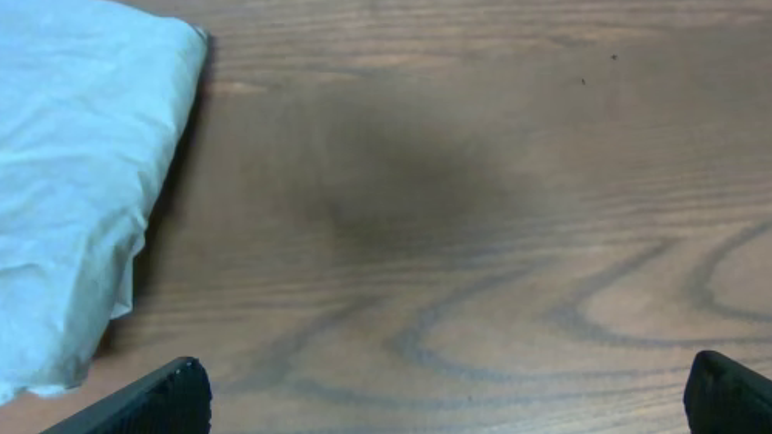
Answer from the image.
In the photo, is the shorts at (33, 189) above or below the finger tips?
above
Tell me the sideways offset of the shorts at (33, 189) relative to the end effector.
23.5 centimetres left
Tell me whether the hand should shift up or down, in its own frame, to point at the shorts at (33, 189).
down
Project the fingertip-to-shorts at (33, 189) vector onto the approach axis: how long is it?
19.1 centimetres
